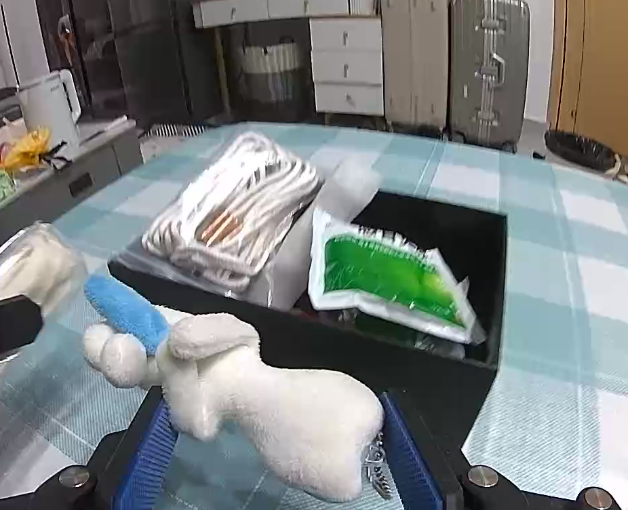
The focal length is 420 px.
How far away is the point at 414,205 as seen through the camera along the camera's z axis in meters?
0.232

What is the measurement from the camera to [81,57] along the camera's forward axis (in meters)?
2.342

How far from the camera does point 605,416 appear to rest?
181mm

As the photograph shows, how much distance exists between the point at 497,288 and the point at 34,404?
26.0 centimetres

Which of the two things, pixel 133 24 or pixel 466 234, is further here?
pixel 133 24

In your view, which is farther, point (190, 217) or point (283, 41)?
point (283, 41)

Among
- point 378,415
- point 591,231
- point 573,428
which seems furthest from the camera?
point 591,231

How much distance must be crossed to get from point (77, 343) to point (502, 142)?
1.885 metres

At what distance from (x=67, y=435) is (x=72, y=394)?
3.1 cm

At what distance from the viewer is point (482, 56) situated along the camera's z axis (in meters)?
1.538

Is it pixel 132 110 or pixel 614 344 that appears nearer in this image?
pixel 614 344

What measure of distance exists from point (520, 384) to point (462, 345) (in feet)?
0.240

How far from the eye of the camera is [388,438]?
0.102 m

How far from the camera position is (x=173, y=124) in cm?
231.0

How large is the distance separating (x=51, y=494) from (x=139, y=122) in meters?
2.682

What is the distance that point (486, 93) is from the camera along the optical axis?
1618mm

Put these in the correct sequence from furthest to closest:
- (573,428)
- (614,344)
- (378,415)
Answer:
(614,344) → (573,428) → (378,415)

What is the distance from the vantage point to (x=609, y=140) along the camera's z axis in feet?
6.152

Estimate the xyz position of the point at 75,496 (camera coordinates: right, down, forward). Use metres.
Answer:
(-0.046, 0.046, 0.061)

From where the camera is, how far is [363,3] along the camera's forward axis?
165.0 centimetres

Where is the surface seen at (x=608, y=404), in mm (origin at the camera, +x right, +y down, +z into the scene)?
(175, 81, 187)

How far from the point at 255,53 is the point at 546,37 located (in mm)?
1542

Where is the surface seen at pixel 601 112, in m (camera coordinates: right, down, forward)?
(1.607, -0.823, 1.819)
